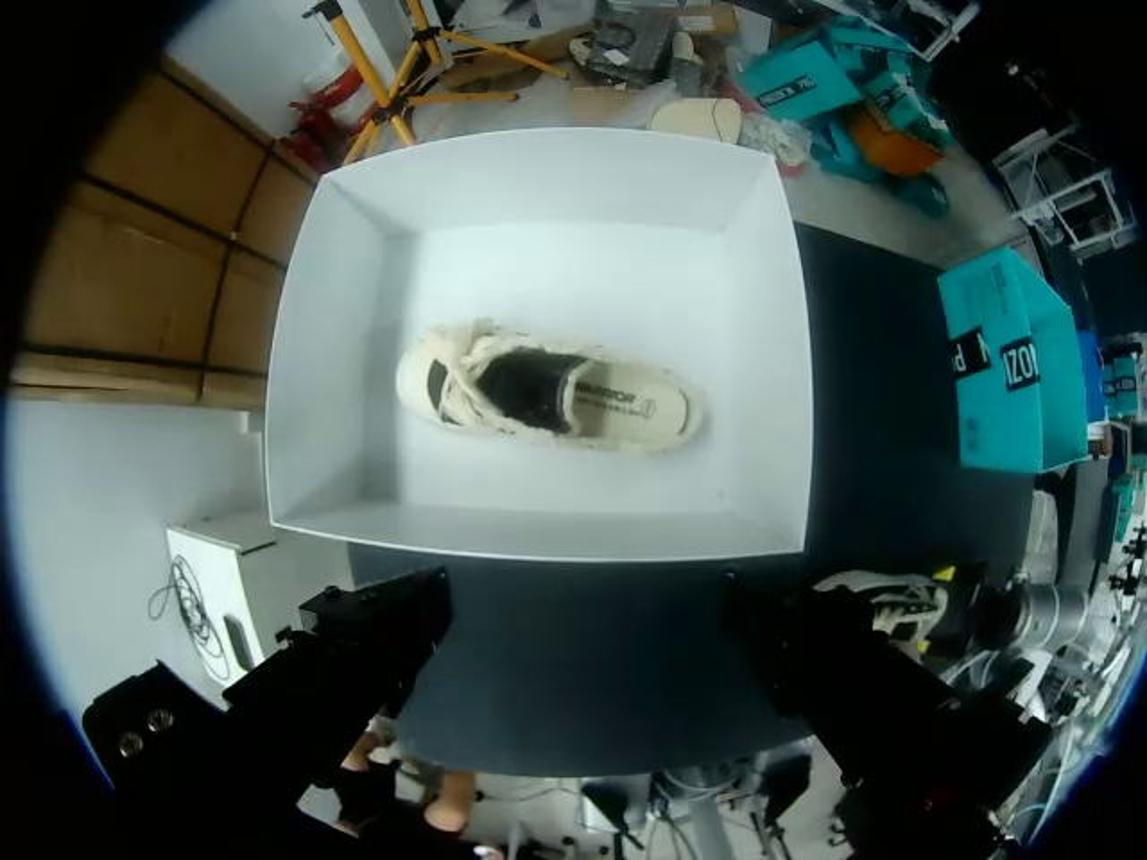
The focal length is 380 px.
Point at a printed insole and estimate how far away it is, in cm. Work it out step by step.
Location: (622, 402)
Opposite edges: (627, 439), (633, 366)
Span in pixels = sqrt((633 - 627)^2 + (439 - 366)^2) = 73 px
Real span: about 6.3 cm
Distance from the camera = focal length * real span / span in pixels = 380 * 6.3 / 73 = 32.8 cm
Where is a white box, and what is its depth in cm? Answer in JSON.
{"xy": [638, 242], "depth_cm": 34.2}
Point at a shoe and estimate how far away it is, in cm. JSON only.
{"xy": [479, 377], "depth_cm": 27.8}
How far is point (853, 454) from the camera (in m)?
0.34
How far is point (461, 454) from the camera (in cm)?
34.5
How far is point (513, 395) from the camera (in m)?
0.27
